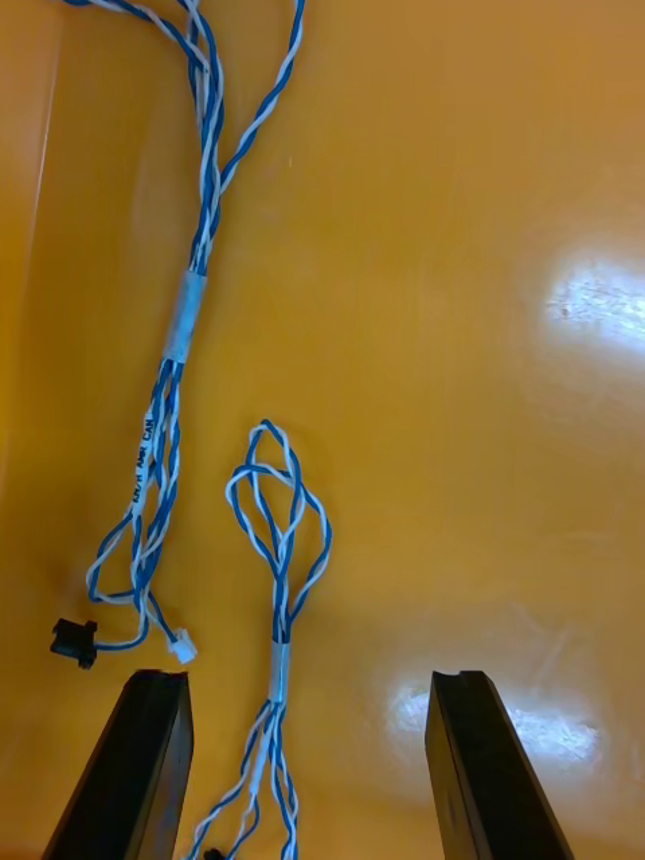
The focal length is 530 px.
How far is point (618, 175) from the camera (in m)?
0.114
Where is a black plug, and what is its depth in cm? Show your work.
Location: (75, 640)
Endpoints: (52, 642), (96, 646)
Apparent span = √((96 - 52)² + (646 - 642)²) = 44 px
Physical span ≈ 1.0 cm
Distance from the camera = focal length · physical span / apparent span = 530 · 1.0 / 44 = 12.0 cm
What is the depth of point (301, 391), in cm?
12.5
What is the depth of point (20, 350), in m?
0.121
